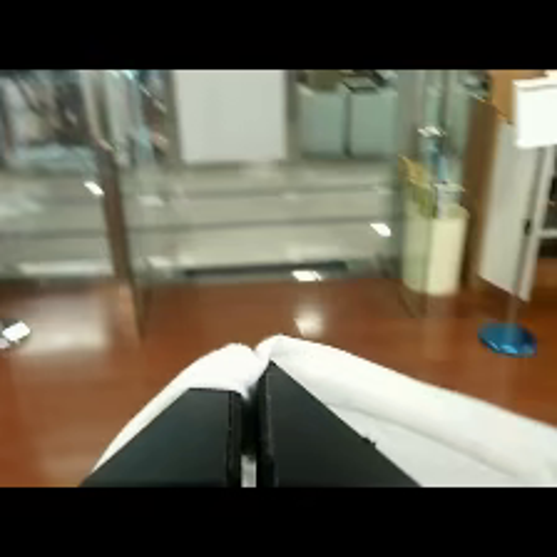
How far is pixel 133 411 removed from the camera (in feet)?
3.613

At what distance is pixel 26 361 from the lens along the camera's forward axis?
1255mm
